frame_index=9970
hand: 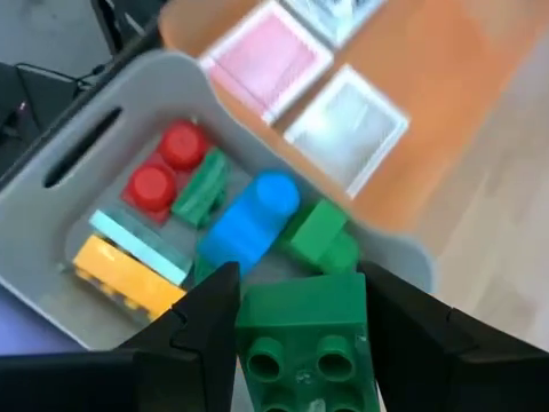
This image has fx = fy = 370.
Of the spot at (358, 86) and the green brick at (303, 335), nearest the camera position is the green brick at (303, 335).
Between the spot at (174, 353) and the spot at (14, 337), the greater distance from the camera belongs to the spot at (14, 337).
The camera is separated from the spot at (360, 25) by 0.29 m.
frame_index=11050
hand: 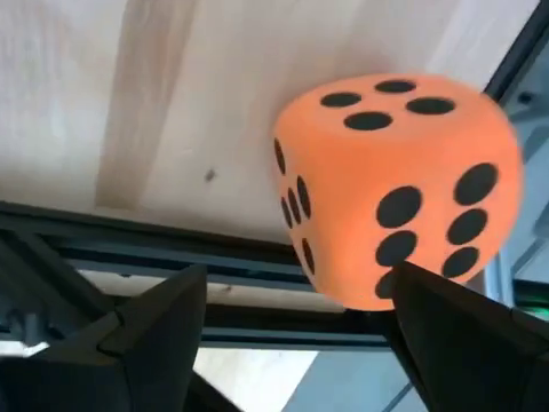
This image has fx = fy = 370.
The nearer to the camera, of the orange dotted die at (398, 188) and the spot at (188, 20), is the orange dotted die at (398, 188).
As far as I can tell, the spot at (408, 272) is 0.10 m from the camera.
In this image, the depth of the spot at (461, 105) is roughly 0.14 m.
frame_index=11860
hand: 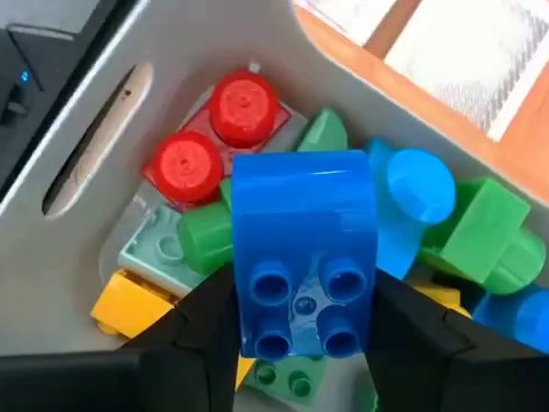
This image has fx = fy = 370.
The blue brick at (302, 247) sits 0.08 m from the camera.
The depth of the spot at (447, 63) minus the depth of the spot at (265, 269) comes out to 0.09 m.
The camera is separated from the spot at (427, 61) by 0.17 m.
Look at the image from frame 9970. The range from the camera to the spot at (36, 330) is 0.16 m.
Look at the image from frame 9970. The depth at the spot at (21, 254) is 0.18 m.
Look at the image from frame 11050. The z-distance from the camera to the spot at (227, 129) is 0.17 m.
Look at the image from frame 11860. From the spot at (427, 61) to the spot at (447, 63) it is 0.01 m.
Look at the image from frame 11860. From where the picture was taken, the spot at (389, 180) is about 0.12 m away.
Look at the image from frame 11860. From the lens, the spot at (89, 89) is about 0.10 m away.
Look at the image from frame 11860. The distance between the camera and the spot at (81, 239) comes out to 0.13 m.
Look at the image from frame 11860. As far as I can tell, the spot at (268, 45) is 0.12 m from the camera.
